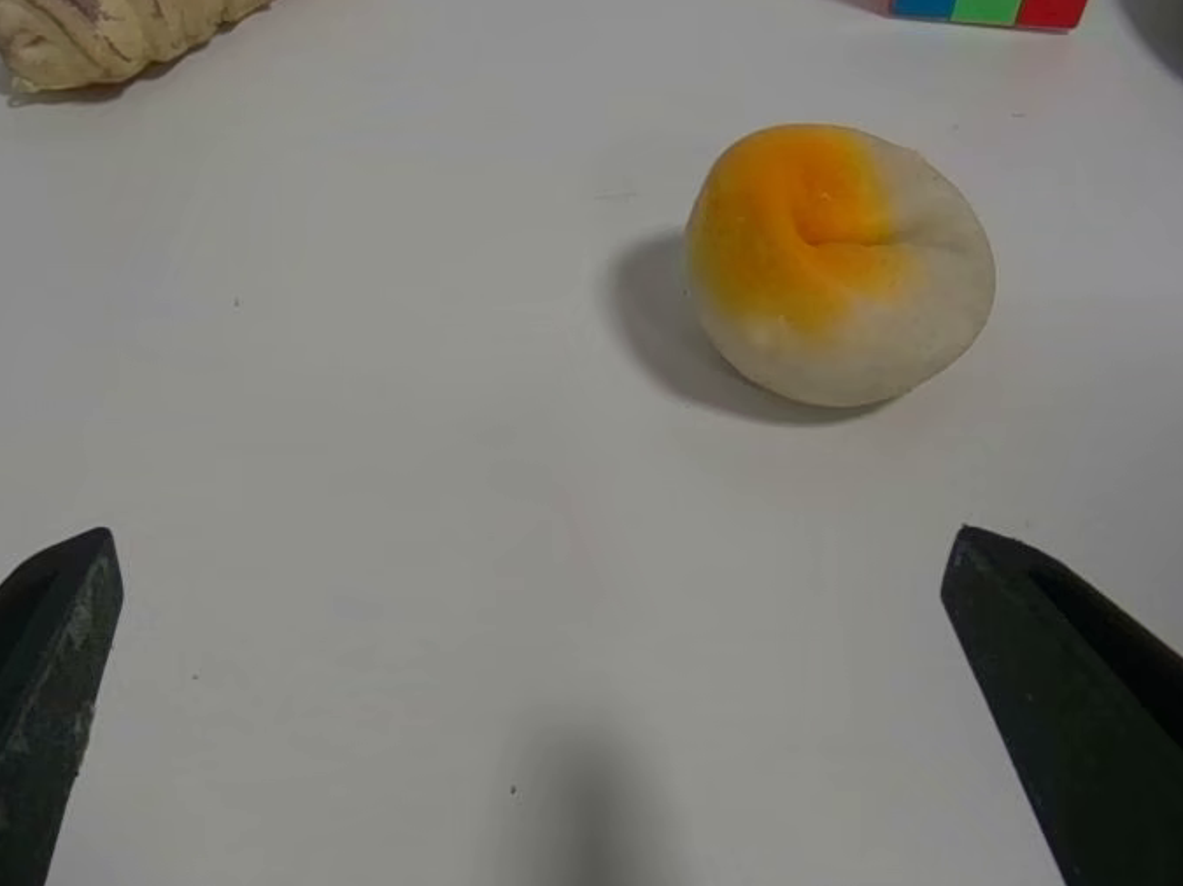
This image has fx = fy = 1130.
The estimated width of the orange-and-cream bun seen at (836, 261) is 63 millimetres.
